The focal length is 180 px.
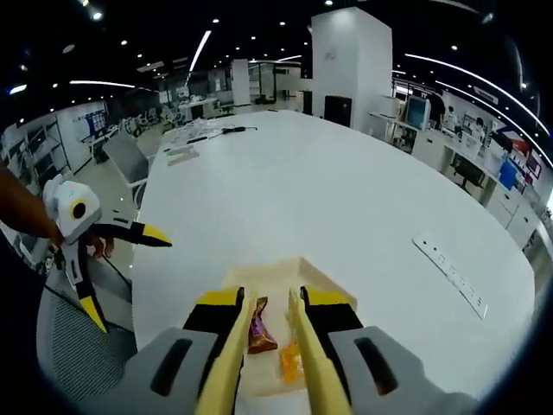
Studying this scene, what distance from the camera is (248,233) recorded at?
373mm

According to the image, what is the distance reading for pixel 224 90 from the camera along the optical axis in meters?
5.418

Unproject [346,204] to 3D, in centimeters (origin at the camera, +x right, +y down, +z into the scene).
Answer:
(18.3, -1.0, 43.8)

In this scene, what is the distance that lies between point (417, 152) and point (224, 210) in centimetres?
228.4

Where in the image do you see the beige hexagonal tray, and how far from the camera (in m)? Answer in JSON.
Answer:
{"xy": [285, 264], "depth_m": 0.279}

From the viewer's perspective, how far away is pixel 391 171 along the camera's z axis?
1.926 ft

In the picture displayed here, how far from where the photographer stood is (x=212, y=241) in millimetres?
354

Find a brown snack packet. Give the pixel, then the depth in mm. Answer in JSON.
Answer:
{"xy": [258, 327], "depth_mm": 197}

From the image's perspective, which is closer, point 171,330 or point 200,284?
point 171,330

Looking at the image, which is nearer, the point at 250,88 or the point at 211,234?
the point at 211,234

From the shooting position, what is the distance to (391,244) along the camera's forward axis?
32.8 centimetres

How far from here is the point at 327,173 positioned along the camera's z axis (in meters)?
0.566

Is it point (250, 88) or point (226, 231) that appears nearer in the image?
point (226, 231)

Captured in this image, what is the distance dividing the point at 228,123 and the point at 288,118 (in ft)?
1.501

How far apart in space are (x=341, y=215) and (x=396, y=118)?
2415 mm

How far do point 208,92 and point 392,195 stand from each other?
6.852 meters

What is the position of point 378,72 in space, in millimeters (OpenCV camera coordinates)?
(1667, -2179, 1948)

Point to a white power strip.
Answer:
(454,273)

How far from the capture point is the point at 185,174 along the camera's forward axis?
0.596 meters

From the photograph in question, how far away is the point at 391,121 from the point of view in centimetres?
176.7
